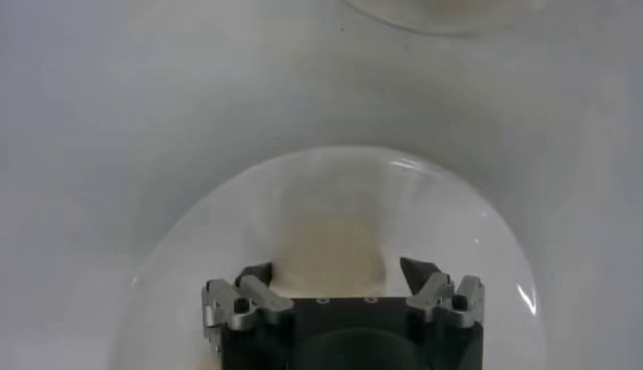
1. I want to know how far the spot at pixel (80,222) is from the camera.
Roughly 8.6 in.
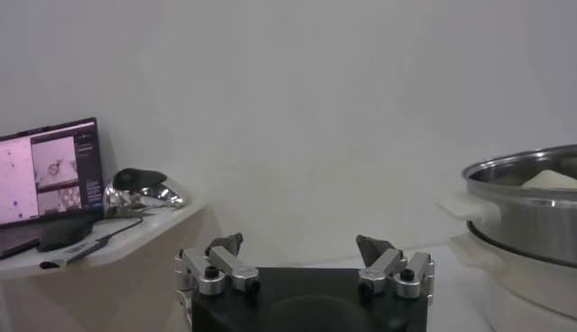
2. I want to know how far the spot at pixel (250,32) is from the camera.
Roughly 27.3 in.
